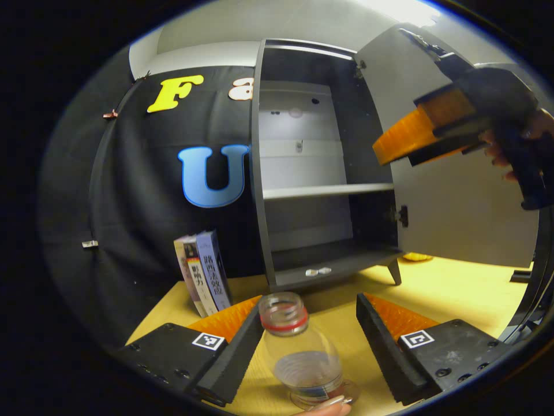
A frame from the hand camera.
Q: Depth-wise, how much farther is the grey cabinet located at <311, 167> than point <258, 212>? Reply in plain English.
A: Taking point <258, 212> as the reference, the grey cabinet located at <311, 167> is farther away by 318 millimeters.
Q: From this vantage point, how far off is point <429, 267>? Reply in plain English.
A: From the viewpoint of this photo, point <429, 267> is 464 millimeters away.
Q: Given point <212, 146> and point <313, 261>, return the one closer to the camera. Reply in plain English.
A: Of point <313, 261> and point <212, 146>, the one nearer the lens is point <313, 261>.
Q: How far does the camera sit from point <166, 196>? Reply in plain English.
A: Point <166, 196> is at a depth of 701 millimeters.
